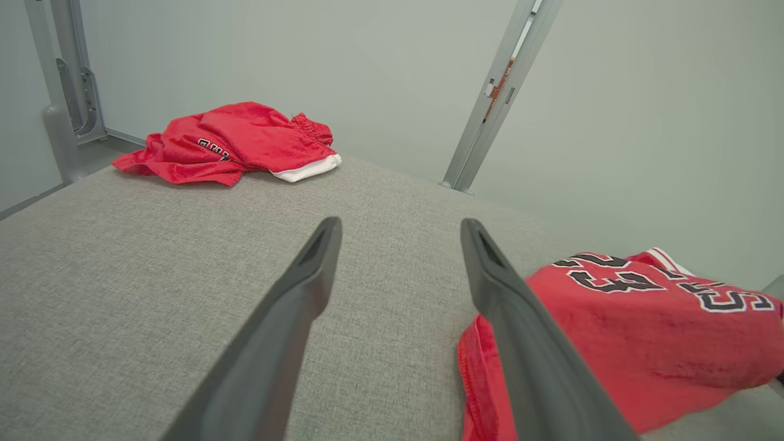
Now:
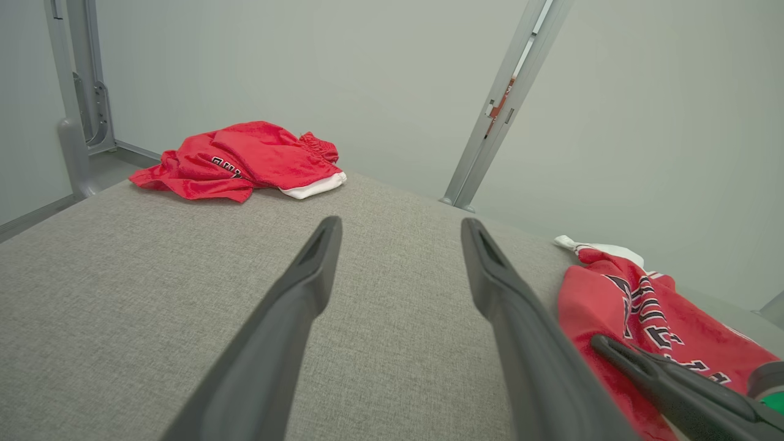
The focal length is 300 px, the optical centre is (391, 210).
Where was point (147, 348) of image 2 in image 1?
[129, 339]
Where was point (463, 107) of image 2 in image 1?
[462, 87]
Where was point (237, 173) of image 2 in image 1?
[226, 155]
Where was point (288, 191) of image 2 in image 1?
[279, 174]
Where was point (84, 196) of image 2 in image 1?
[71, 183]
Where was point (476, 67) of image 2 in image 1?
[475, 44]
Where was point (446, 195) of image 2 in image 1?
[445, 178]
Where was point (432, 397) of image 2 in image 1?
[432, 384]
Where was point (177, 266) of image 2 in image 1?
[161, 252]
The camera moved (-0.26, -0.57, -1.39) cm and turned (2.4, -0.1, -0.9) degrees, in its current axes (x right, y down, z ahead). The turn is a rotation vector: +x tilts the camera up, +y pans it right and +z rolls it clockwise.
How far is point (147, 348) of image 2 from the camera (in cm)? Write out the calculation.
In image 1: (129, 339)
Lens distortion: too large to triangulate
Estimated depth: about 17.7 cm
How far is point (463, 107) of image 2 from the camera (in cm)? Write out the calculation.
In image 1: (462, 87)
Lens distortion: small
Without the rotation = (462, 87) rotated by (-2.4, 0.1, 0.9) degrees = (463, 102)
Disparity in y = 102 - 107 = -5 px, too small to triangulate
Estimated depth: about 67.9 cm
